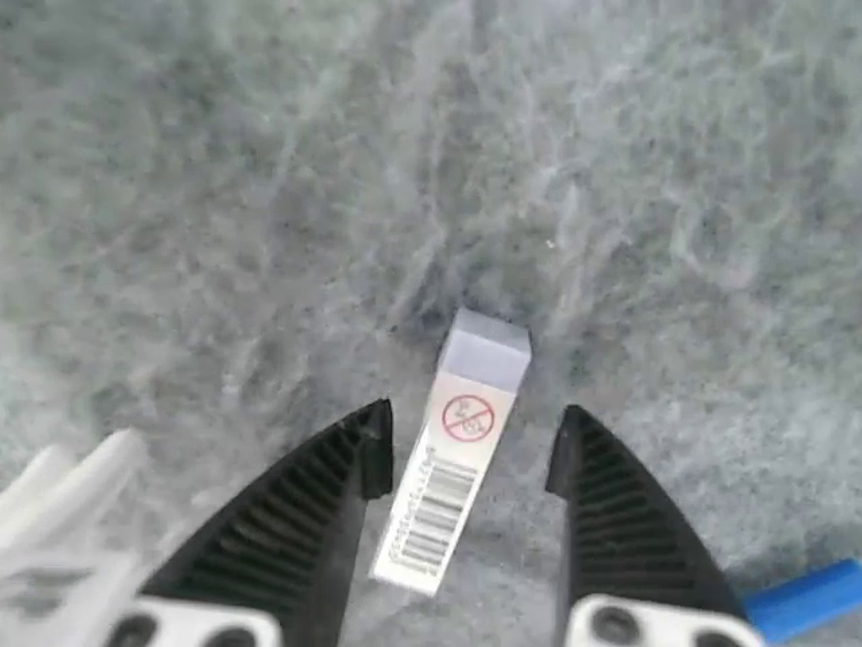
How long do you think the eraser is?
0.062 metres
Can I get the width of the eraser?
0.015 metres
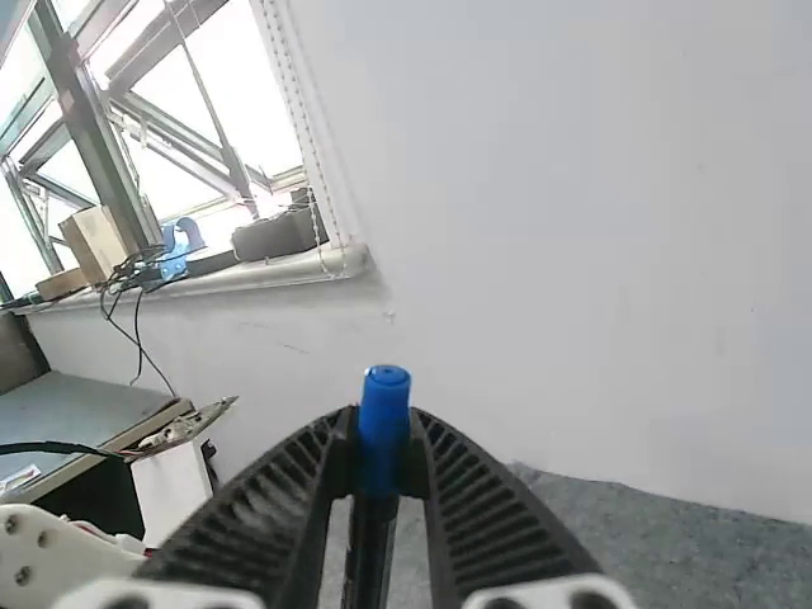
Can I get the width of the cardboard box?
0.129 metres
